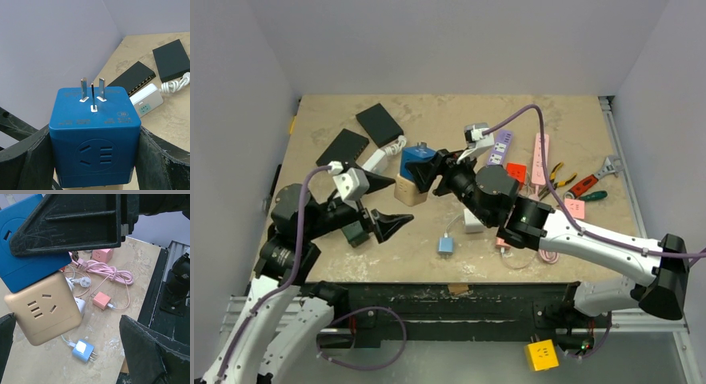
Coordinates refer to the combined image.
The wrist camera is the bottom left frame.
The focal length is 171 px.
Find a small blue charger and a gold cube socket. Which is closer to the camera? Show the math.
Small blue charger: pixel (84, 350), depth: about 41.0 cm
Gold cube socket: pixel (44, 309), depth: about 14.7 cm
Compare the depths: 14.7 < 41.0
Closer to the camera: gold cube socket
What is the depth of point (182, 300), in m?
0.533
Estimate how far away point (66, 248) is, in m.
0.126
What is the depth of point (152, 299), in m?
0.552
